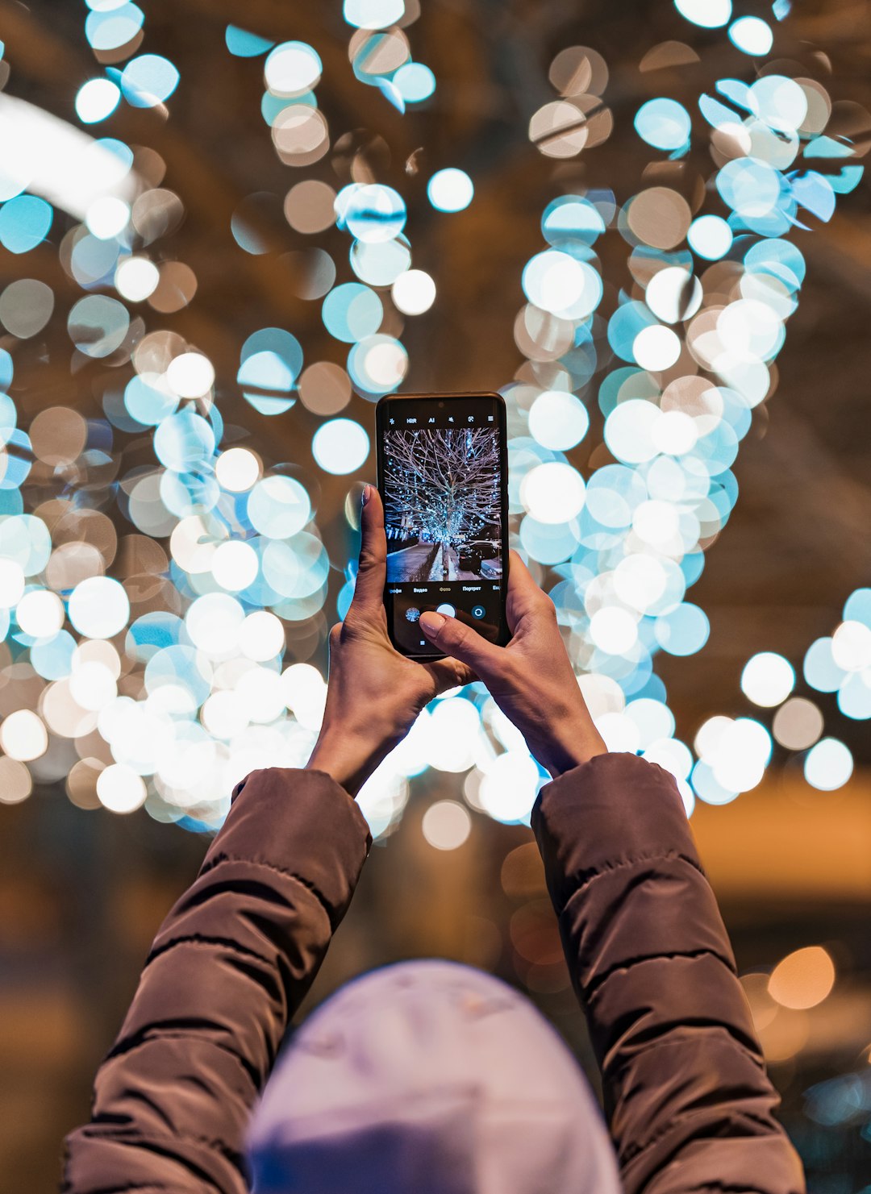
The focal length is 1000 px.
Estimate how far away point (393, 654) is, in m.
0.577
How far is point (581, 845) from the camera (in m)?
0.427
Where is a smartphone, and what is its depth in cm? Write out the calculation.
Pixel: (443, 513)
Edge pixels: (439, 657), (441, 394)
Apparent size = √((441 − 439)² + (657 − 394)²) = 263 px
Actual size ≈ 15.5 cm
Distance from the camera = focal length × actual size ÷ apparent size = 1000 × 15.5 ÷ 263 = 58.9 cm
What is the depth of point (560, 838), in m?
0.433
